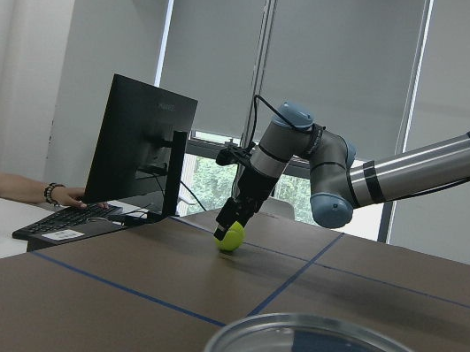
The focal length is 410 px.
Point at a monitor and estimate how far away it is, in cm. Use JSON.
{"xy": [138, 156], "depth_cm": 112.7}
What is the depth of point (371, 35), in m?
2.467
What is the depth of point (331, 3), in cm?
253.9
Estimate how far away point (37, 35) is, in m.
2.048
